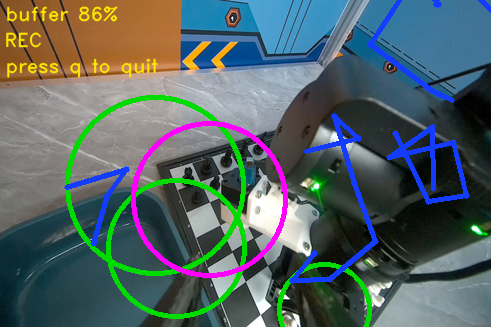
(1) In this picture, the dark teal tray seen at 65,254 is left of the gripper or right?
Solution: left
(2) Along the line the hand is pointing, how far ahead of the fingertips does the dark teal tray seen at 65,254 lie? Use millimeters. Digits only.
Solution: 93
